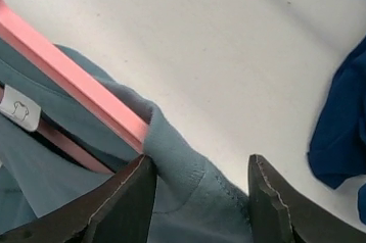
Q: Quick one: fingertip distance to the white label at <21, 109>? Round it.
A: 10 centimeters.
